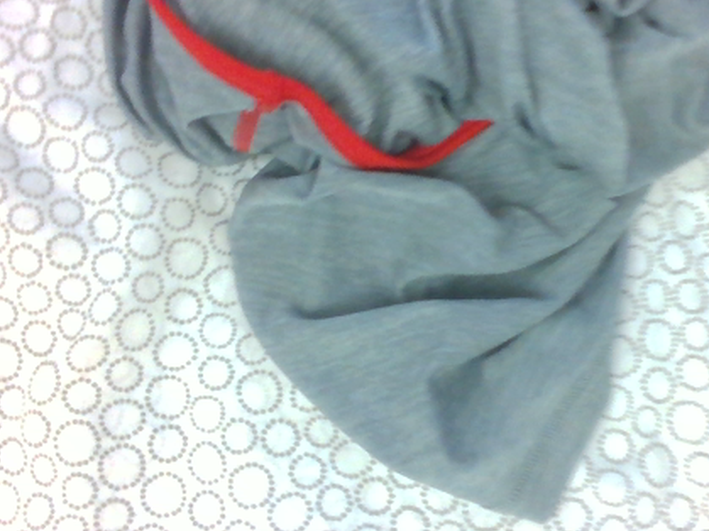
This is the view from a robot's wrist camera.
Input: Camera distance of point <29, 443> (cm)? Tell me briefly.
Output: The distance from the camera to point <29, 443> is 42.9 cm.
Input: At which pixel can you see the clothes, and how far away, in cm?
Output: <445, 151>, 43.4 cm
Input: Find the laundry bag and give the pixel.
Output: I can't find the laundry bag in this picture.
